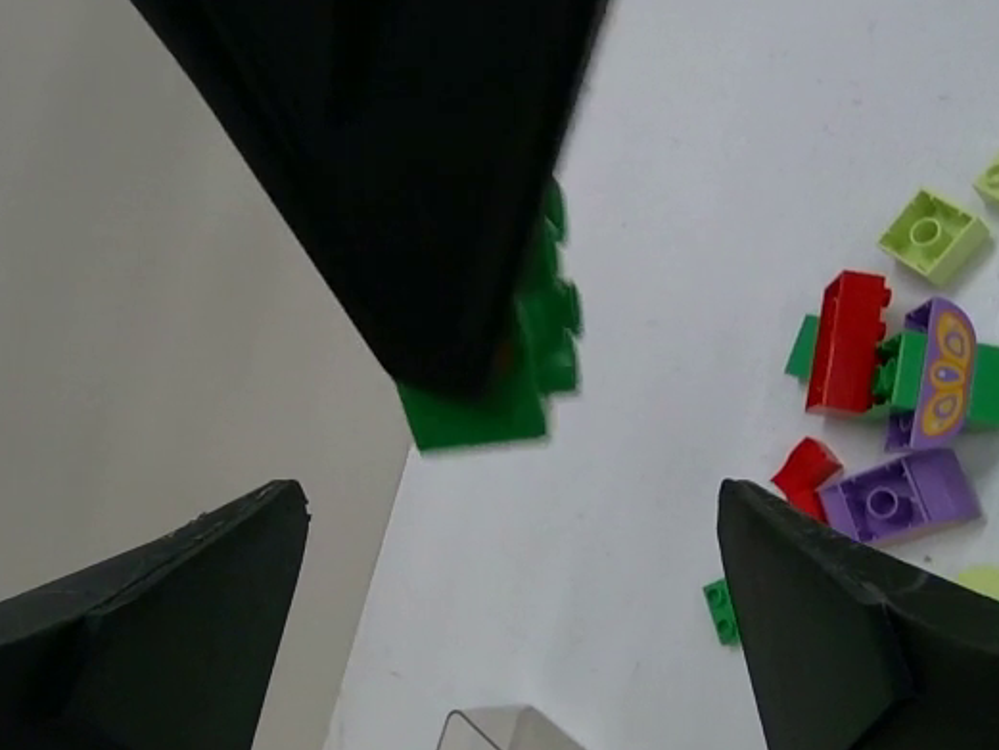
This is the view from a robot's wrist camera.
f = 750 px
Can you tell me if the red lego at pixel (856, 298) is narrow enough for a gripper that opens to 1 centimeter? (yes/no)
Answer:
No
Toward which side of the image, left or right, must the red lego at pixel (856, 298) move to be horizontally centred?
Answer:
left
